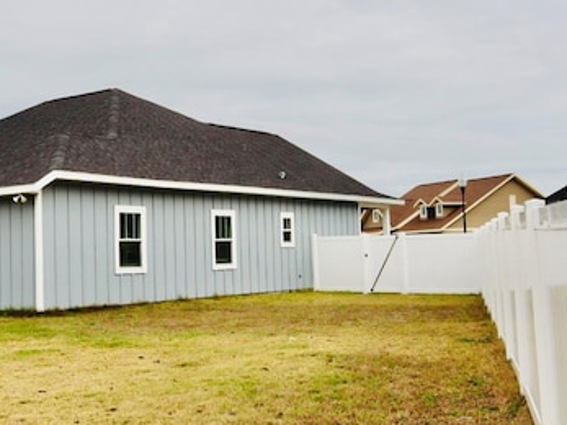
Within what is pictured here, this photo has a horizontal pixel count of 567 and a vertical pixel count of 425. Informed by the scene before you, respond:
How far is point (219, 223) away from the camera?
64.5ft

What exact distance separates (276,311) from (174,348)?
553 cm

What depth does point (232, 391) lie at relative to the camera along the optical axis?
7028mm

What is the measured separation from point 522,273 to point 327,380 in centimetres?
269

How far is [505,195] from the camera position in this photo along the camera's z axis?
46.0 meters

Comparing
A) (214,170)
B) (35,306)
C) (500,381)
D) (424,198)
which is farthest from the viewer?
(424,198)

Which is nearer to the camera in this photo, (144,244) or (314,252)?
(144,244)

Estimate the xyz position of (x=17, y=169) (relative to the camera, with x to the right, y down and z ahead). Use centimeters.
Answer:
(-563, -92, 1656)

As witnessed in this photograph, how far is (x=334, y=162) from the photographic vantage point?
3115 centimetres

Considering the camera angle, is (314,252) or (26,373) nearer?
(26,373)

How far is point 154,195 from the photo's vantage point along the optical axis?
17.9m

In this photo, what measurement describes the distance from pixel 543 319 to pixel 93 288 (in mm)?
13409

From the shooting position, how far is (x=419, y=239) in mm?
19642

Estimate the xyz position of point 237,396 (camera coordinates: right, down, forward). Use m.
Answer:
(-0.40, 1.59, 6.81)

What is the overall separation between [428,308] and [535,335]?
10.7 meters

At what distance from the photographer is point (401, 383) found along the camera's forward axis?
7.30m

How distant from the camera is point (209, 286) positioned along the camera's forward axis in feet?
62.5

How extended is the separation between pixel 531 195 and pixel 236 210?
33.6 meters

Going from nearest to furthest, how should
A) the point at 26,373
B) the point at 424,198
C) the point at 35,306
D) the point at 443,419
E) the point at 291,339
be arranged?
1. the point at 443,419
2. the point at 26,373
3. the point at 291,339
4. the point at 35,306
5. the point at 424,198

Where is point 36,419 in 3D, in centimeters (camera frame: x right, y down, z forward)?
(-197, 165, 628)

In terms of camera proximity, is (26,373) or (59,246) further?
(59,246)

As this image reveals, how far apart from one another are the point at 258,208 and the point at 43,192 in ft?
21.7

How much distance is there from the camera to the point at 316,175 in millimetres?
24403
